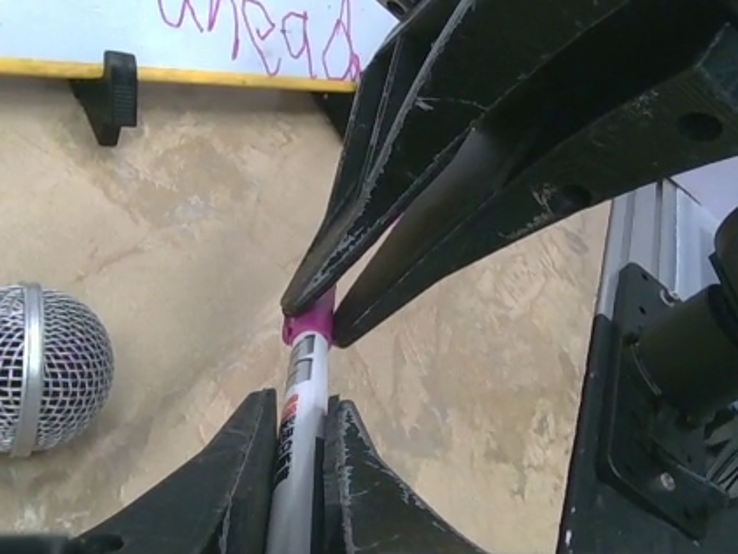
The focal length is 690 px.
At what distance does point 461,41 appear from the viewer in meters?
0.14

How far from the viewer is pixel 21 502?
0.655 feet

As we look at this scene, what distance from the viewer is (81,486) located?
21.2cm

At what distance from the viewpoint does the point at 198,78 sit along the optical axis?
327 mm

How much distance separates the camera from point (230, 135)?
13.96 inches

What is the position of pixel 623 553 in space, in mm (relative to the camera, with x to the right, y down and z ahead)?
(122, 133, 327)

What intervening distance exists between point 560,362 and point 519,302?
1.65 inches

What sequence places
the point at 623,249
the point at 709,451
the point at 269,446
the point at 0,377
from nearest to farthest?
1. the point at 269,446
2. the point at 0,377
3. the point at 709,451
4. the point at 623,249

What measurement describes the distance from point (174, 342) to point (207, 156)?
112 mm

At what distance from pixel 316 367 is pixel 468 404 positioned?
0.621 feet

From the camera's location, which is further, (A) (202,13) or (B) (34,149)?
(A) (202,13)

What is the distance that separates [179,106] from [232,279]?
0.11 m

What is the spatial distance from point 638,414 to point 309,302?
0.27 meters

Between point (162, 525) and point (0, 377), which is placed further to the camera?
point (0, 377)

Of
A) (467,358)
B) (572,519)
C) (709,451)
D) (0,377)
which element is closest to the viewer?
(0,377)

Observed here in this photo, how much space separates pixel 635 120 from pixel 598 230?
0.41 m

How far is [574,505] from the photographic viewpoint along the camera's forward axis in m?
0.33

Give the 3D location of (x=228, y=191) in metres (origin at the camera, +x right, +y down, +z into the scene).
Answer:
(-0.068, -0.041, 0.329)

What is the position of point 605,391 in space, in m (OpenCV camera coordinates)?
(0.136, 0.066, 0.395)

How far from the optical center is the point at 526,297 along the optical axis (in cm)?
41.9

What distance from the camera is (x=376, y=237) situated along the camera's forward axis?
17.4 cm

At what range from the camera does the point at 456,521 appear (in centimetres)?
28.8

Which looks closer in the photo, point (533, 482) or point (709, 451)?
point (533, 482)
